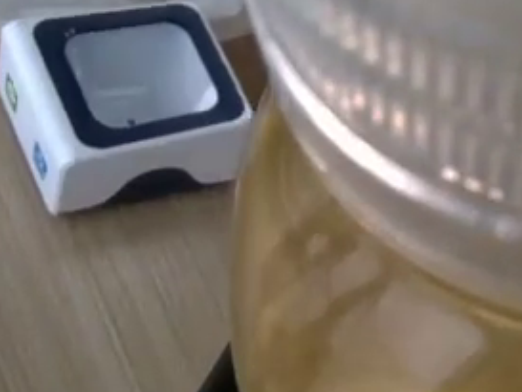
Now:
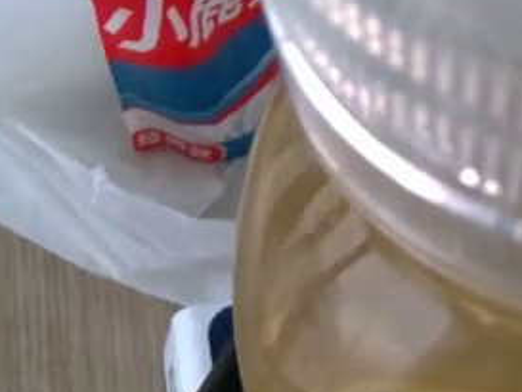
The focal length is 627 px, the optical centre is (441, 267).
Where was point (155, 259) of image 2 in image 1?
out of view
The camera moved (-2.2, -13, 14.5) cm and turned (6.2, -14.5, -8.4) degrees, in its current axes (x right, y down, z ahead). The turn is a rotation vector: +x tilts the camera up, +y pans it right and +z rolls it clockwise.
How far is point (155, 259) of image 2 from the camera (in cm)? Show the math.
Same point in image 1: out of view, so can't triangulate
Depth by eye ≈ 24.1 cm
